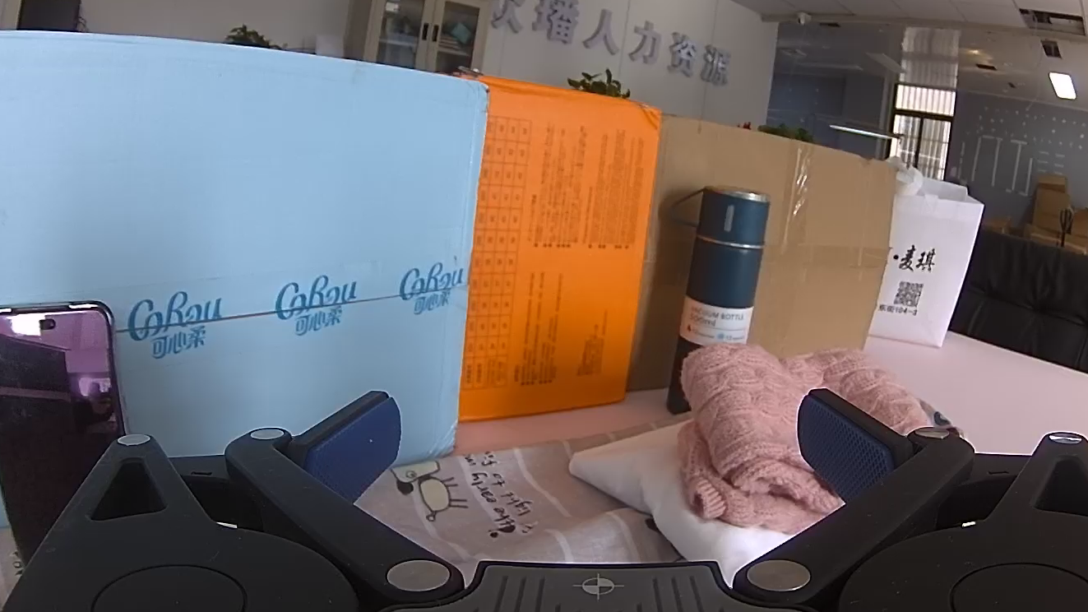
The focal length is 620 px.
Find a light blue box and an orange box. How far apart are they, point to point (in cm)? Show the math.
Light blue box: at (261, 210), depth ≈ 28.4 cm
Orange box: at (567, 169), depth ≈ 50.7 cm
Offset across the image ≈ 15.5 cm
Depth offset = 50.7 - 28.4 = 22.3 cm
Distance = sqrt(offset across the image^2 + depth offset^2) = sqrt(15.5^2 + 22.3^2) = 27.2 cm
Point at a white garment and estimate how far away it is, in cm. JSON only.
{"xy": [636, 470], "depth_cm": 38.4}
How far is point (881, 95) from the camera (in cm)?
599.8
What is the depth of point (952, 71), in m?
5.49
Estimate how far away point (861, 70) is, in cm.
596.1
